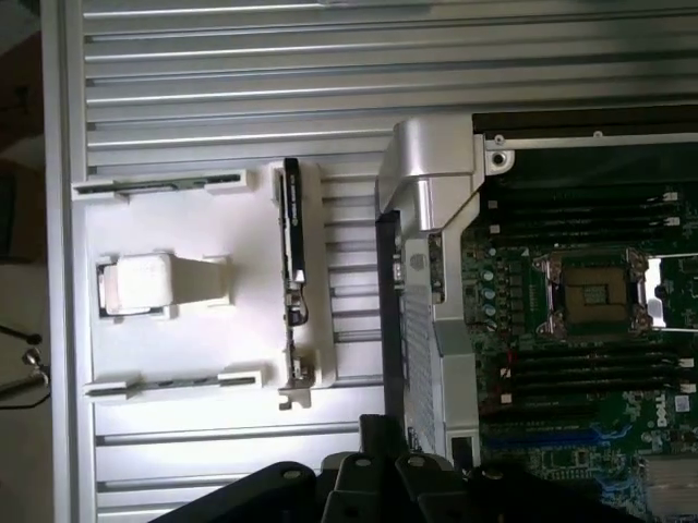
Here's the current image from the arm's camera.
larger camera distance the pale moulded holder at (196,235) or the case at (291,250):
pale moulded holder
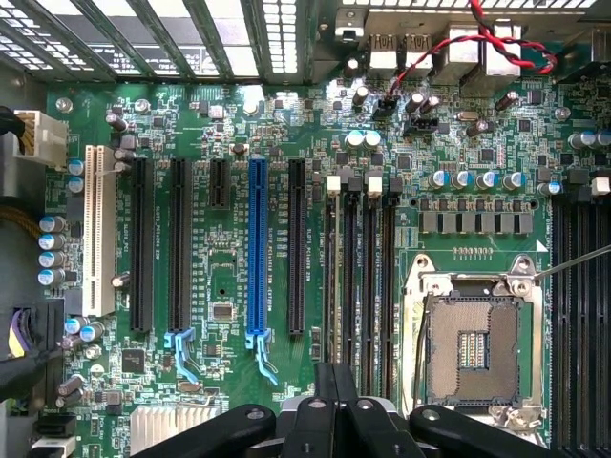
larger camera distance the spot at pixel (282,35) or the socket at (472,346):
socket at (472,346)
